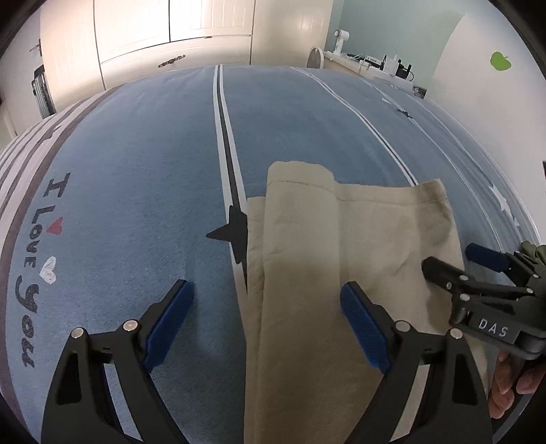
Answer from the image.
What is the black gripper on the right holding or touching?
A beige piece of fabric

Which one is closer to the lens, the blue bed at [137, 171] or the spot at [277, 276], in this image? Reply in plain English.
The spot at [277, 276] is nearer.

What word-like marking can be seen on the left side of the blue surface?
Lettering that includes "love"

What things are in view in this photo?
There is a blue patterned sheet on a bed, a beige cloth, black robotic grippers, part of a person's hand, pale cabinet-like panels and some small items in the background.

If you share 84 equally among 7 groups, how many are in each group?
Each group gets 12, because 84 divided by 7 is 12.

